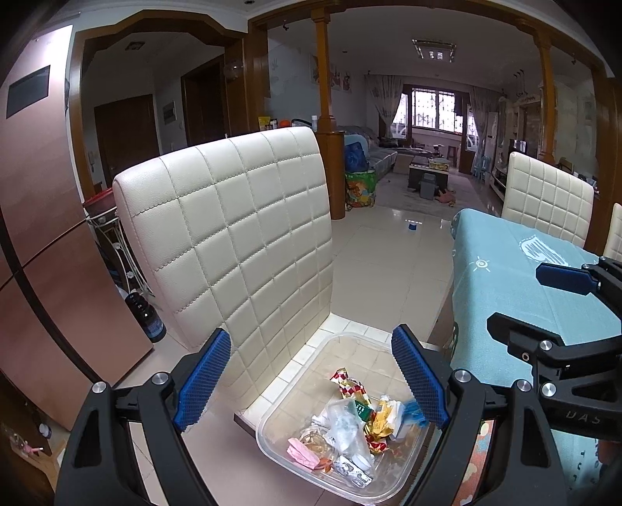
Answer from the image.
Give me the range from the camera to the spot at (249, 99).
1) 6.3 feet 2) 13.1 feet
1)
which one is more distant the spot at (214, 219) or the spot at (350, 81)
1) the spot at (350, 81) 2) the spot at (214, 219)
1)
In this picture, how far from the camera is the spot at (226, 86)?
1) 1.9 feet 2) 1.1 feet 3) 6.2 feet 4) 3.5 feet
3)
How far back from the lens is the spot at (448, 246)?
1) 6.0 feet 2) 3.6 feet
1)
How far does the camera sit from the spot at (144, 154)?
1) 4.7 feet 2) 8.9 feet
2)
camera to the spot at (498, 328) distance pls
1) 0.3 feet 2) 0.8 feet 3) 0.5 feet 4) 1.3 feet
1)
